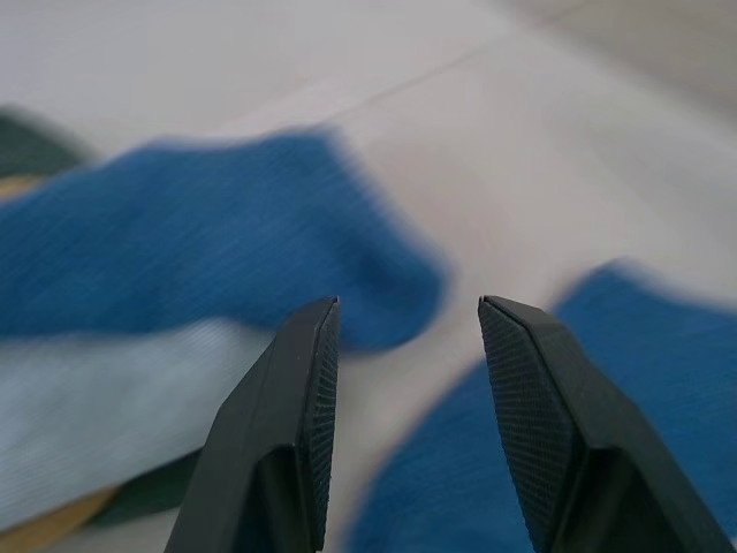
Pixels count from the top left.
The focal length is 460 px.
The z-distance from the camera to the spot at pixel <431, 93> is 28.1 cm.
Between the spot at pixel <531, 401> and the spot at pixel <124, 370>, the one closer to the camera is the spot at pixel <531, 401>.
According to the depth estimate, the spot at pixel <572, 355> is 7.3 cm from the camera.
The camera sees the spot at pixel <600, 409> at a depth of 6.3 cm.
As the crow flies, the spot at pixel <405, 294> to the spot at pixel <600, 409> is 9.8 cm.
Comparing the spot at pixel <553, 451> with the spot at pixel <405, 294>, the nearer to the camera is the spot at pixel <553, 451>.
